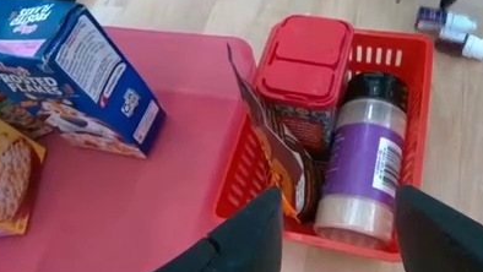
Using the red box at column 302, row 71 as the anchor, say whether the red basket at column 395, row 53 is right or left of it in the image. -> Right.
For a robot that picked up the red box at column 302, row 71, which way would it carry it to reach the red tray at column 121, row 207, left or right in the frame? -> Left.
i want the brown packet at column 297, row 177 where the red basket at column 395, row 53 is. how far left/right, up/down and forward/back in camera terms? In metres, please. -> Right 0.069 m, then up 0.076 m, then forward 0.094 m.
Which direction on screen, down or up, brings the red box at column 302, row 71 to the brown packet? -> Down.
On screen, must the red tray at column 121, row 207 move down or up to reach the red basket at column 395, row 53? -> Up.
With the gripper camera view in mind, would the red box at column 302, row 71 be wider than 0.085 m? Return a boolean. -> False
